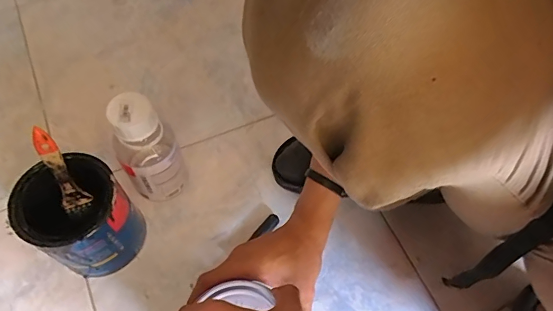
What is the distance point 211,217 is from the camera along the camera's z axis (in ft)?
1.944

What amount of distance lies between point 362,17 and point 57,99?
0.640 meters

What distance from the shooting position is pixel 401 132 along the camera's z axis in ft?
0.577

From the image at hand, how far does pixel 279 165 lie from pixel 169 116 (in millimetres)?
209

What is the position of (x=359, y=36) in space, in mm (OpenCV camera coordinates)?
(29, -42, 149)

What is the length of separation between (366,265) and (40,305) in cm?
41.1

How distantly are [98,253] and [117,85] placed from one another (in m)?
0.308

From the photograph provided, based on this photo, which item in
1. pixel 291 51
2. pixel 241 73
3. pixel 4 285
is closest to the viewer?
pixel 291 51

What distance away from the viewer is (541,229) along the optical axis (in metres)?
0.357

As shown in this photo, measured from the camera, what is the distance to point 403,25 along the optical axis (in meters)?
0.145

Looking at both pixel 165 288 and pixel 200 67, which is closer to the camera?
pixel 165 288

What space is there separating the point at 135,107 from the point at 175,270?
21.9 cm

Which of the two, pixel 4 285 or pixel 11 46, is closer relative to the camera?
pixel 4 285

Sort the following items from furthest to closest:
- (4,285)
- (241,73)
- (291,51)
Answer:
(241,73), (4,285), (291,51)

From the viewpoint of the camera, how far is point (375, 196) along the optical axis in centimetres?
21.3

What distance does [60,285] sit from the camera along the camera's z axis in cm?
54.4

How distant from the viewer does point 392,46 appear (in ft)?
0.483

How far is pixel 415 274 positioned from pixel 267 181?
0.796ft

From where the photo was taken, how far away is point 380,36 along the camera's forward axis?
0.482 feet

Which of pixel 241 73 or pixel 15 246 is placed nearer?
pixel 15 246

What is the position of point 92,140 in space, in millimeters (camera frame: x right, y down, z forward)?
(-276, -21, 652)

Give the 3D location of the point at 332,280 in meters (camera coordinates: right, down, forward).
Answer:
(0.074, 0.165, 0.552)

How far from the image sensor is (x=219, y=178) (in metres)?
0.624
